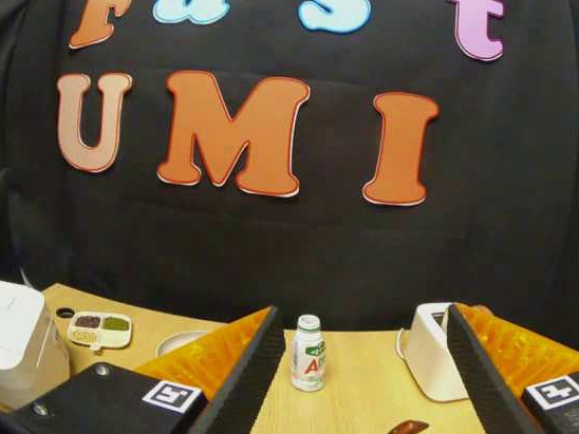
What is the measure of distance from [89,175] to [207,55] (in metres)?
0.48

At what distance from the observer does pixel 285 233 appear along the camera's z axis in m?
0.82

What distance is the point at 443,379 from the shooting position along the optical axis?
469 mm

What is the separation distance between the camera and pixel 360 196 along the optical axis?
78.6 centimetres

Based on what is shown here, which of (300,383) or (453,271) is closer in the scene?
(300,383)

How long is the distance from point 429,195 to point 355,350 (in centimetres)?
45.7

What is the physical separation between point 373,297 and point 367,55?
0.69 metres

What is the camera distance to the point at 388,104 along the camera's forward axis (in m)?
0.73

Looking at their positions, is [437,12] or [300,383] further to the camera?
[437,12]

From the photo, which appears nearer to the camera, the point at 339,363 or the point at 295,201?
the point at 339,363

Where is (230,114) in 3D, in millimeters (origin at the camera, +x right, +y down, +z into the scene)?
(-145, -263, 752)

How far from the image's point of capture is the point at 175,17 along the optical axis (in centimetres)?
68.5

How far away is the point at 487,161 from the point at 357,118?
363 millimetres

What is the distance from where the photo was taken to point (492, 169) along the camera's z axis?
0.75 m

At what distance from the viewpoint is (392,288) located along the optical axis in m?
0.84

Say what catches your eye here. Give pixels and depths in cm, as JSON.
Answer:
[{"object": "chopstick holder", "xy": [428, 353], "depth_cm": 53.1}, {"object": "bottle", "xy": [307, 353], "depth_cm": 53.1}]

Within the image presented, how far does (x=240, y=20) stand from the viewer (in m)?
0.69

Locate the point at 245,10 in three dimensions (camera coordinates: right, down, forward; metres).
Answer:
(-0.138, -0.558, 0.681)
